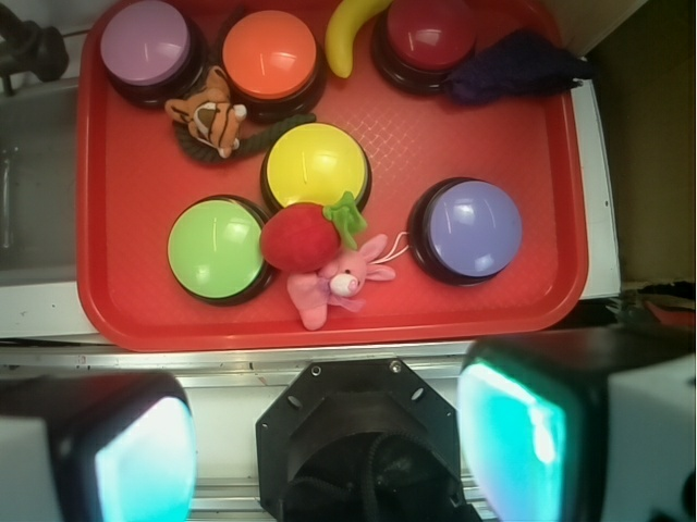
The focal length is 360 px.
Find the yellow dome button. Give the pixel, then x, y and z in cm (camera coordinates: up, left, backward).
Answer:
[317,163], at (7.2, 1.0, -25.3)

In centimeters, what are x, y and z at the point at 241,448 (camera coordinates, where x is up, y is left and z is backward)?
(-14.4, 7.1, -27.7)

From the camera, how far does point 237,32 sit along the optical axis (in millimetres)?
261

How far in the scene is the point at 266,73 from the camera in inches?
10.30

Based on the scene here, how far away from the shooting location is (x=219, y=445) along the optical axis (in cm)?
27.6

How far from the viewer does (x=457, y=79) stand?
0.28 meters

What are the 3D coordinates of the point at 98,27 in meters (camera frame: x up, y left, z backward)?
(0.205, 0.199, -0.283)

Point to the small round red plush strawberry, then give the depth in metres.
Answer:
[295,238], 0.229 metres

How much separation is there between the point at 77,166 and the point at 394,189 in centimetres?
25.6

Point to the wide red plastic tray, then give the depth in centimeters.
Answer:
(501, 306), 29.6 centimeters

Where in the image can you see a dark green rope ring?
[245,140]

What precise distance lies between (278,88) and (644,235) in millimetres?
336

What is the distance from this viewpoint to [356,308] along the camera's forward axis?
272 mm

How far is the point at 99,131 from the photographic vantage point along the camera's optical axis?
0.28 meters

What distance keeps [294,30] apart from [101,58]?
0.17 m

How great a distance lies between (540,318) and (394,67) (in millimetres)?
236

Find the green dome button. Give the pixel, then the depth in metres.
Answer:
(216,248), 0.251 metres

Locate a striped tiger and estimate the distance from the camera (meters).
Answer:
[208,115], 0.255 meters

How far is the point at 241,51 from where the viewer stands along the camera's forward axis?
0.26m

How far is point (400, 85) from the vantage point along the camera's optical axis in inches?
11.61
